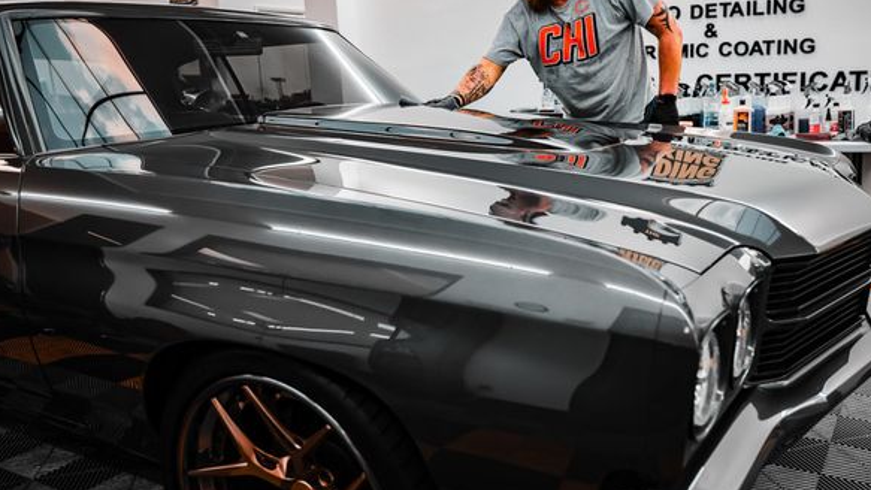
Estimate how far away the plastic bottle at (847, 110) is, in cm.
466.0
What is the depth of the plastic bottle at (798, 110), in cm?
465.2
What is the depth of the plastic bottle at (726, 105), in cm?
455.5
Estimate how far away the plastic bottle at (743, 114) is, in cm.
457.0
